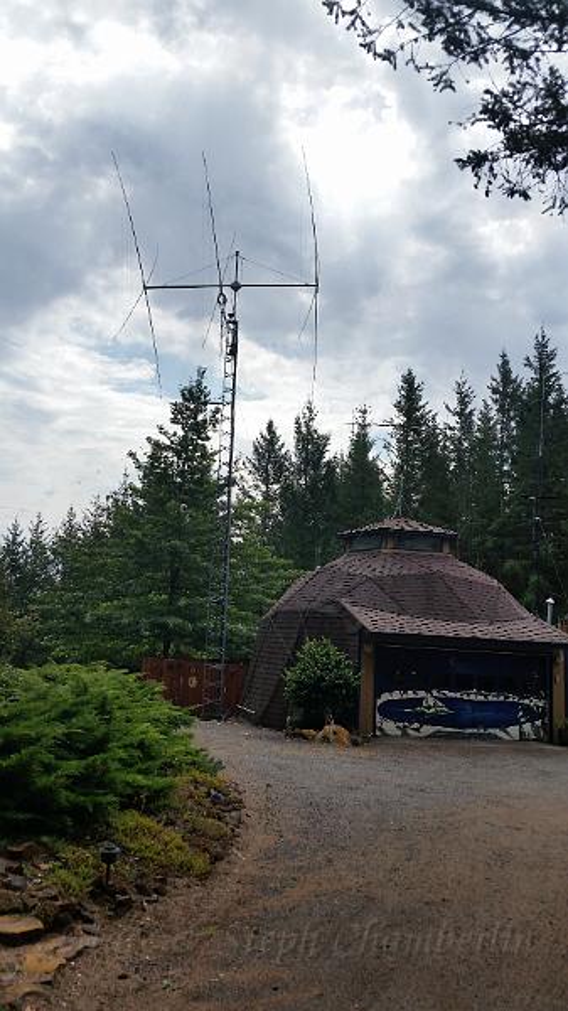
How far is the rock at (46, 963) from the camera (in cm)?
496.1
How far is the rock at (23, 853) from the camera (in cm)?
615.6
